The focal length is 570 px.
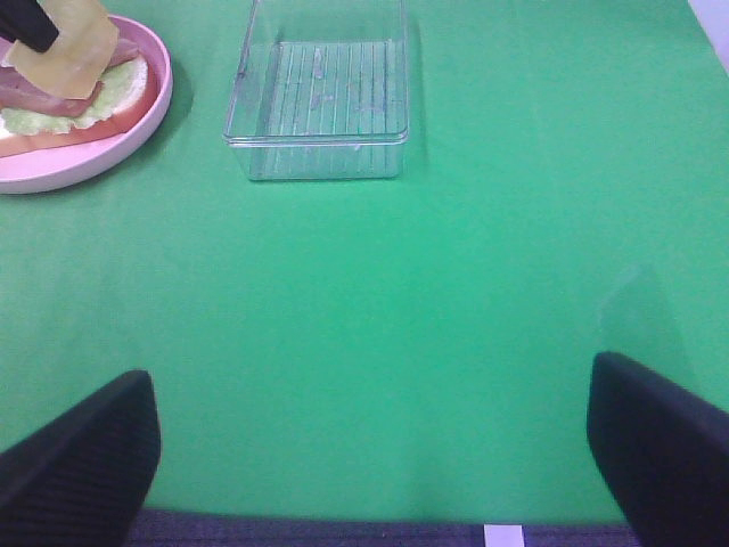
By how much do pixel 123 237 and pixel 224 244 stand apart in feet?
0.24

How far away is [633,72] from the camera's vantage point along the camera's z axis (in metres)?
0.49

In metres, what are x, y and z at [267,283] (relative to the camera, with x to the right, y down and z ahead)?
(-0.066, 0.020, 0.384)

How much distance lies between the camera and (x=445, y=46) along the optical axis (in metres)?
0.52

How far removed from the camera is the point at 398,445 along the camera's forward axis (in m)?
0.32

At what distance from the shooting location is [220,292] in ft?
1.25

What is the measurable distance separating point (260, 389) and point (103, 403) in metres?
0.25

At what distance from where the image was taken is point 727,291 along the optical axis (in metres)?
0.36

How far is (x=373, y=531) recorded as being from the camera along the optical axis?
0.29m

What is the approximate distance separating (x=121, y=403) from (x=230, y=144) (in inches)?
12.47

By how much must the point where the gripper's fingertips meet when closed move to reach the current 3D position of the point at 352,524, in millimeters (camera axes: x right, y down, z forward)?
(-6, 110, 178)

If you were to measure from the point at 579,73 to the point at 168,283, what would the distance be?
0.37m

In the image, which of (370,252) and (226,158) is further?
(226,158)

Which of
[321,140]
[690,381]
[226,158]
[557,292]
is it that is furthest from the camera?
[226,158]

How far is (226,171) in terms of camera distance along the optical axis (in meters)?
0.44

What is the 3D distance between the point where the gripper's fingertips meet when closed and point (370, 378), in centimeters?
22.7

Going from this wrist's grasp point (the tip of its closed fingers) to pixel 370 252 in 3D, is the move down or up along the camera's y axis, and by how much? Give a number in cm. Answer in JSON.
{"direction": "up", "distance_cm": 3.2}

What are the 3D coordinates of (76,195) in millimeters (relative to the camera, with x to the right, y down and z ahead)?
(-218, -44, 435)

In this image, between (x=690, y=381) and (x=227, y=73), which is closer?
(x=690, y=381)

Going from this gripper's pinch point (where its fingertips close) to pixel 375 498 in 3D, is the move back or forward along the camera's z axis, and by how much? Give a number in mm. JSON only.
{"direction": "forward", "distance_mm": 185}

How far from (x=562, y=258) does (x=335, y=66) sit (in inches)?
10.36

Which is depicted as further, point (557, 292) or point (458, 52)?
point (458, 52)

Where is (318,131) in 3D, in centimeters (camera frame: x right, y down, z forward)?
(-3.7, -9.9, 46.4)

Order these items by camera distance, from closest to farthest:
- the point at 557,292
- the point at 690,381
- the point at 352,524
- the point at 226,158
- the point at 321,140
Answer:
the point at 352,524 < the point at 690,381 < the point at 557,292 < the point at 321,140 < the point at 226,158

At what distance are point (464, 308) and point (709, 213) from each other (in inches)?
7.43

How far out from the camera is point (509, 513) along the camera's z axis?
29.8 centimetres

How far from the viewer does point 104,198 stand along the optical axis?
17.04 inches
